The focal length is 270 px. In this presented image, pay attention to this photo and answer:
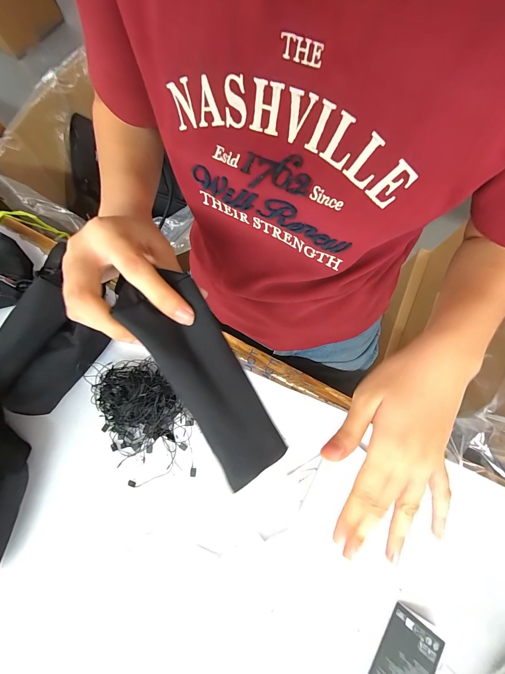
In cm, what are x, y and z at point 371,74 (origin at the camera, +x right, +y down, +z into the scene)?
(6.7, -14.8, 15.3)

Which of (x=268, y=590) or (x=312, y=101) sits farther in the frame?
(x=268, y=590)

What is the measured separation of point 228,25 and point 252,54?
19mm

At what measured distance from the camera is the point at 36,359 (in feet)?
1.14

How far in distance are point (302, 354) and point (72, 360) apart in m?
0.32

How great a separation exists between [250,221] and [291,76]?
11.8 cm

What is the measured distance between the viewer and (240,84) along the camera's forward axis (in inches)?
7.14

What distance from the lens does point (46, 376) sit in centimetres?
34.1

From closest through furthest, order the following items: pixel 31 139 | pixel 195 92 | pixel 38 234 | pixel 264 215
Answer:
pixel 195 92
pixel 264 215
pixel 38 234
pixel 31 139

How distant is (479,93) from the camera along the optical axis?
0.14 metres

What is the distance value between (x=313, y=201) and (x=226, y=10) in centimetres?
11.7

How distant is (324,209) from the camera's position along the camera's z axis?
0.21 meters

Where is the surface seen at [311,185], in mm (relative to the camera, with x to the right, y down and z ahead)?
(44, -113, 202)

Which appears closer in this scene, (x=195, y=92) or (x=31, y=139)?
(x=195, y=92)

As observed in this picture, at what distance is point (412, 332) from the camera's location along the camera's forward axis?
0.79 m

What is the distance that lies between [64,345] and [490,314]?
46.8cm

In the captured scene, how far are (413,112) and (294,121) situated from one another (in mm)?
73

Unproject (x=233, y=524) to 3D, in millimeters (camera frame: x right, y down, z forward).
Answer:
(-24, 238, 345)

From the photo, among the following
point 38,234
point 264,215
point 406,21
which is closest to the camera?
point 406,21

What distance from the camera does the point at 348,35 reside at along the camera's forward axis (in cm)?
14.7

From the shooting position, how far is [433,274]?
79.0 centimetres

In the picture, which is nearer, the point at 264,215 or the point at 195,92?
the point at 195,92

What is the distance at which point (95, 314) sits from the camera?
0.16 meters
